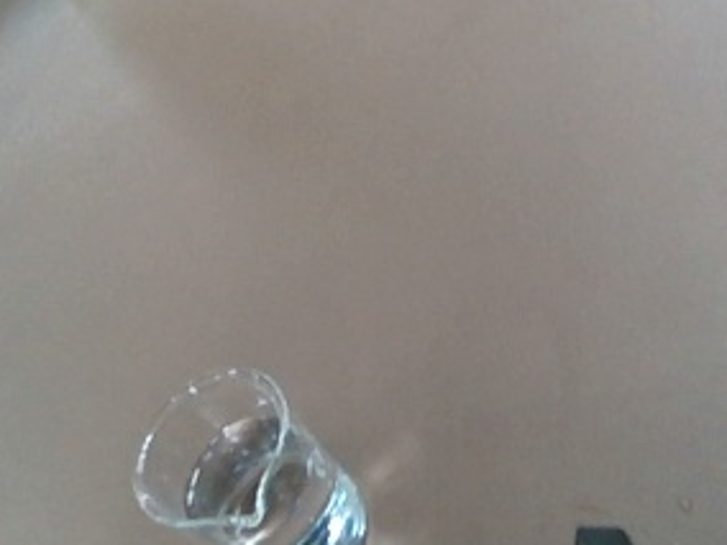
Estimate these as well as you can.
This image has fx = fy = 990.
camera to the surface at (101, 364) distance pls
Roughly is fine. -> 402 mm
Tell me how far into the scene the surface at (500, 336) sits, measured from the camera. Roughly is fine. -> 330 mm
is the surface at (515, 377) closer than 170 mm to the camera
Return a boolean. -> false
Is the surface at (183, 229) farther from the camera than the surface at (31, 513)? Return a boolean. -> true
The surface at (236, 8) to the surface at (500, 336), how far? Roughly is fine. -> 286 mm
Is it the case that the surface at (236, 8) is closer to the camera than the surface at (162, 182)? Return a boolean. -> false
Measure how far the surface at (31, 513) and the surface at (183, 229) are from each other. Roughly is fine. -> 132 mm
